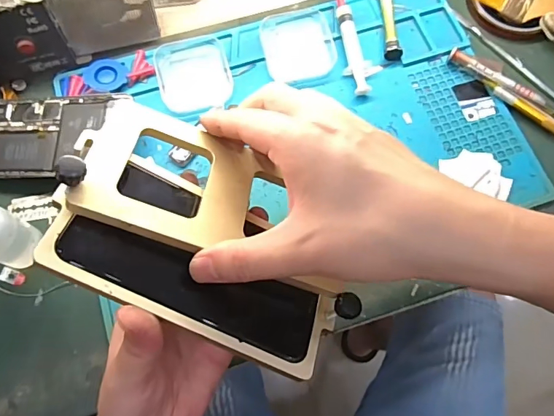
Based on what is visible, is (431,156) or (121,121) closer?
(121,121)

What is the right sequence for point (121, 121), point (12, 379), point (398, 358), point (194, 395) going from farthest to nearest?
1. point (398, 358)
2. point (12, 379)
3. point (194, 395)
4. point (121, 121)

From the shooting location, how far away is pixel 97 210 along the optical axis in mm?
212

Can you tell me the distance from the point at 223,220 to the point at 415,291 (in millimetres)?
185

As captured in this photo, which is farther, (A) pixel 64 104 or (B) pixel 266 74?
(B) pixel 266 74

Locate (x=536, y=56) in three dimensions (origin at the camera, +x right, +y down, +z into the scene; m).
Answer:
(0.244, -0.143, 0.426)

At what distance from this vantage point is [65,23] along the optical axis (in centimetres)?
35.9

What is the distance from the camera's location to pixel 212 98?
1.275ft

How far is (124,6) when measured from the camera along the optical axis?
1.218 ft

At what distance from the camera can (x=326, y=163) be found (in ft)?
0.641

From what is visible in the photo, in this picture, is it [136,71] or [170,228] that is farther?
[136,71]

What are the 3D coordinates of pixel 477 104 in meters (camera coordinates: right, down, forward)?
(0.180, -0.094, 0.405)

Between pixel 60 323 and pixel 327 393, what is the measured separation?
31.98 inches

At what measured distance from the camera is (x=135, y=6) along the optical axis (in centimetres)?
37.5

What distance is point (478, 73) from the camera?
0.406m

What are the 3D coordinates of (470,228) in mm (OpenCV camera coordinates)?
(79, 8, 183)

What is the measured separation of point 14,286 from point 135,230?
0.618 feet

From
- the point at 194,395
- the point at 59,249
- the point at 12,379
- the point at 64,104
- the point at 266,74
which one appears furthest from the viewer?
the point at 266,74

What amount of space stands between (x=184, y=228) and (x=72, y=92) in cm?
23.7

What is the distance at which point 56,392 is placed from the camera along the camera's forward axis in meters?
0.317

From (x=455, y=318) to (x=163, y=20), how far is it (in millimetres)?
496

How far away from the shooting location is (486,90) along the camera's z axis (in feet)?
1.343

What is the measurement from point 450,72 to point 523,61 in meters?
0.076
